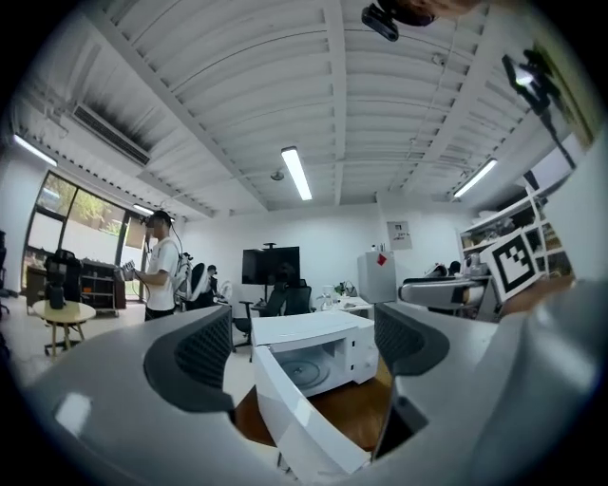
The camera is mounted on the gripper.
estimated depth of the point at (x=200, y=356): 5 cm
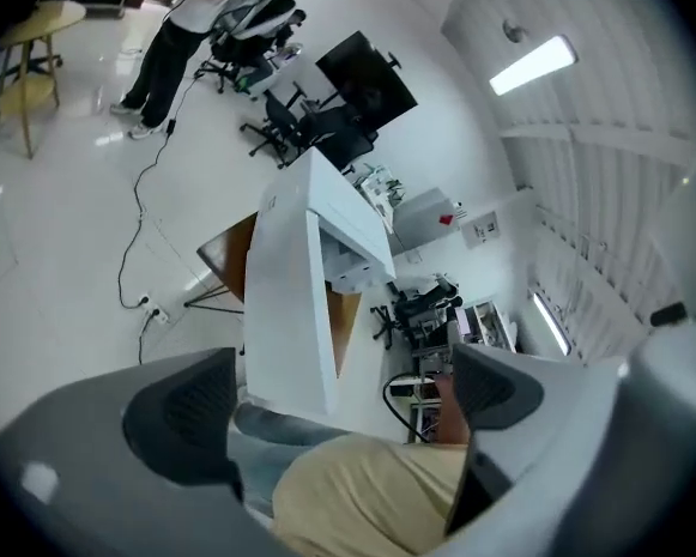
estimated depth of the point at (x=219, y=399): 8 cm
